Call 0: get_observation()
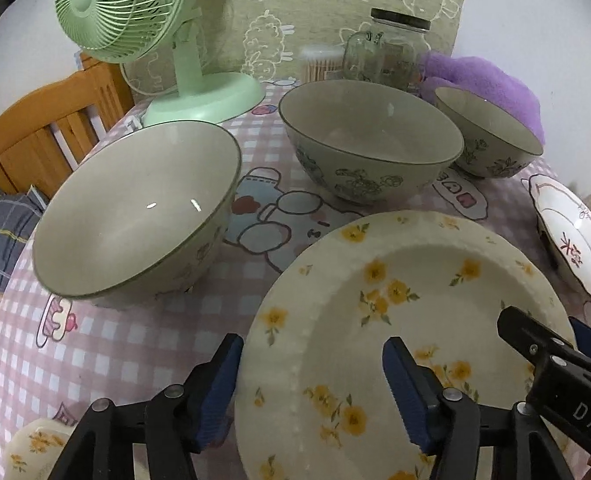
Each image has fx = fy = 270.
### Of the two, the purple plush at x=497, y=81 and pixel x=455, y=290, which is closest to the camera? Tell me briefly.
Pixel x=455, y=290, by the look of it.

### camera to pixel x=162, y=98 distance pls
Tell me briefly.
Estimated at 311mm.

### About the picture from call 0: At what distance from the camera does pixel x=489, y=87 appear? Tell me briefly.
252mm.

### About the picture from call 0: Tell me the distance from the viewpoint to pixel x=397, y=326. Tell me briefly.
Around 133mm.

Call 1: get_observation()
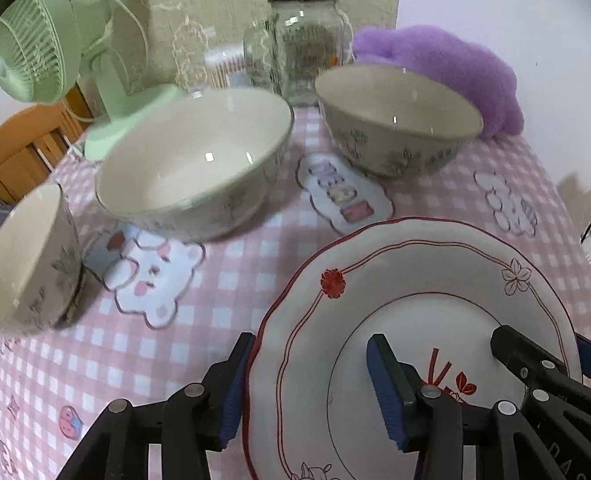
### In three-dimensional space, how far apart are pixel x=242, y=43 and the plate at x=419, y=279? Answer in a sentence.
The distance is about 299mm.

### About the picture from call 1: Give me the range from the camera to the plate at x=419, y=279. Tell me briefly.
Looks like 127mm.

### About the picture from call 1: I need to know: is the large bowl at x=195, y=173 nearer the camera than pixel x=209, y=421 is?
no

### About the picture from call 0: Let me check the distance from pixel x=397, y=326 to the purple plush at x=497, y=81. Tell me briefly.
369mm or so.

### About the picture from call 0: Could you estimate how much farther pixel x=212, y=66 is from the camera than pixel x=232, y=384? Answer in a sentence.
My estimate is 274mm.

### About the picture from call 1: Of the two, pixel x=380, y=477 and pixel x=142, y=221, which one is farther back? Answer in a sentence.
Pixel x=142, y=221 is further.

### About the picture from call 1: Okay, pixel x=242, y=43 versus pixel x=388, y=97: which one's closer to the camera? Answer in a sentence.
I'd say pixel x=388, y=97.

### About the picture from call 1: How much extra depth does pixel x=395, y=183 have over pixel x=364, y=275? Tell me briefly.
Roughly 81mm farther from the camera.

